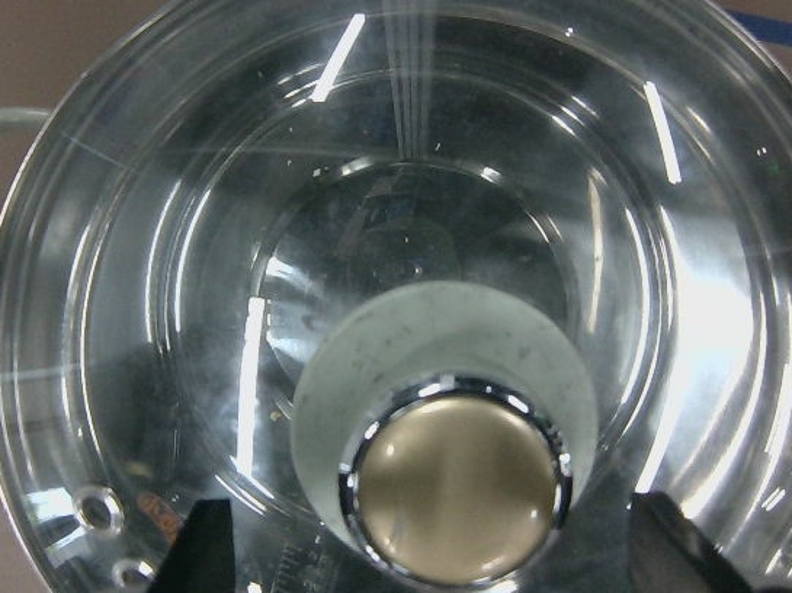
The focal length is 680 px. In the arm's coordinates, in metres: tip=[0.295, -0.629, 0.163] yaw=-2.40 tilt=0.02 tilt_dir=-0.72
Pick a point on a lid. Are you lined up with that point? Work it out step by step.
Lid: pixel (378, 108)
Going straight down, the gripper lands at: (426, 510)
Offset right in the image ~ -0.009 m
Offset up in the image ~ 0.109 m
Image right, in the arm's axes = (cos(yaw), sin(yaw)) = (cos(-2.40), sin(-2.40)) = (-0.737, -0.675)
Image up, in the arm's axes = (-sin(yaw), cos(yaw)) = (0.675, -0.737)
Move = offset right * image right + offset up * image up = -0.009 * (-0.737, -0.675) + 0.109 * (0.675, -0.737) = (0.080, -0.074) m
Target = tip + move = (0.295, -0.629) + (0.080, -0.074) = (0.375, -0.703) m
Distance to move = sqrt(0.080**2 + (-0.074)**2) = 0.109 m
Lined up (within 0.02 m)? 0.109 >= 0.02, so no
